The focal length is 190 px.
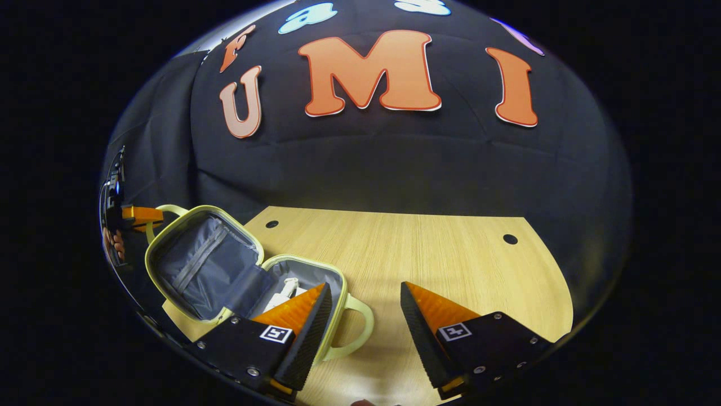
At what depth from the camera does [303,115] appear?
42.5 cm

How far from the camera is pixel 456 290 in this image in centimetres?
32.2

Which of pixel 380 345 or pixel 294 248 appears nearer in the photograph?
pixel 380 345

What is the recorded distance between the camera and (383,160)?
1.568ft

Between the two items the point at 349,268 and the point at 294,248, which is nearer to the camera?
the point at 349,268

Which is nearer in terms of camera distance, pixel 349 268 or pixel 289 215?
pixel 349 268

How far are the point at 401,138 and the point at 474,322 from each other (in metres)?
0.448

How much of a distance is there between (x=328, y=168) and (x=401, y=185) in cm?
22.8

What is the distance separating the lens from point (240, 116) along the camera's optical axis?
0.446 m

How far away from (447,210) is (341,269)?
1.266 ft

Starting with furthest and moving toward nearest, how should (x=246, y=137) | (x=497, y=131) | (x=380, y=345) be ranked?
1. (x=246, y=137)
2. (x=497, y=131)
3. (x=380, y=345)

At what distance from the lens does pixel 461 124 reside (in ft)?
1.154

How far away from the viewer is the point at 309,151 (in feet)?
1.651

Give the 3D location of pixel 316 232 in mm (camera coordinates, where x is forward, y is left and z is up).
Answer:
(562, 149, -84)

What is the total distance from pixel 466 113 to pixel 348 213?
51.7 centimetres

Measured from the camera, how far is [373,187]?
547 mm

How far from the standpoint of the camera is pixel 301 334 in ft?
0.233

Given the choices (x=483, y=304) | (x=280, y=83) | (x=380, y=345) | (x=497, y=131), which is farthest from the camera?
(x=280, y=83)

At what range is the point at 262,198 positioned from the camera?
2.258 feet

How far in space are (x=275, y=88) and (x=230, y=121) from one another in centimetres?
25.3

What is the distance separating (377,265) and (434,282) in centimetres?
14.7

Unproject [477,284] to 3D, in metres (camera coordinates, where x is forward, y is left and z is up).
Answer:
(0.322, -0.261, -0.197)

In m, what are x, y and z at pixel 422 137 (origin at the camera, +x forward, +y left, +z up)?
(0.406, -0.147, 0.200)
